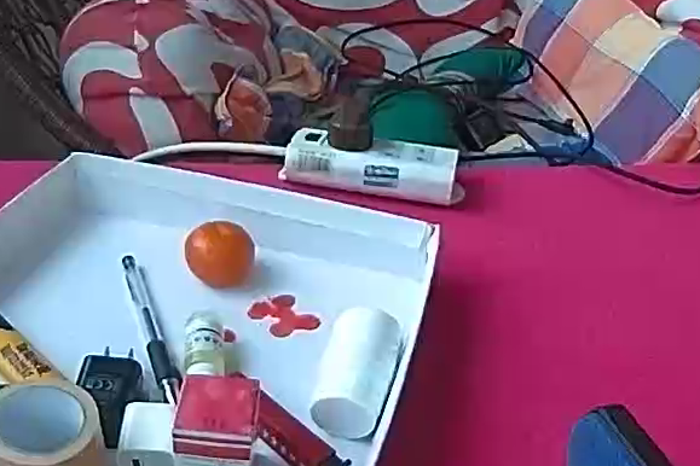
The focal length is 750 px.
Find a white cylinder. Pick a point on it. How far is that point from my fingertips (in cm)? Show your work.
Where the fingertips would meet: at (257, 404), depth: about 13.1 cm
White cylinder: at (357, 371), depth: about 33.5 cm
Ahead = object depth - fingertip depth = 33.5 - 13.1 = 20.4 cm
Right of the fingertips: about 4.6 cm
Down from the fingertips: about 3.9 cm
Total distance = sqrt(ahead^2 + right^2 + down^2) = sqrt(20.4^2 + 4.6^2 + 3.9^2) = 21.3 cm
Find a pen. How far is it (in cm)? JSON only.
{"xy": [145, 308], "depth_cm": 41.5}
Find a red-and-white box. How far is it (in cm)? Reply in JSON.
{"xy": [215, 437], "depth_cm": 28.4}
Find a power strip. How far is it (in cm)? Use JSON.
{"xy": [366, 163], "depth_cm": 52.8}
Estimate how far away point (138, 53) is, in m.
0.61
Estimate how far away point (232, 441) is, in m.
0.28
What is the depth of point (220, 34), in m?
0.70
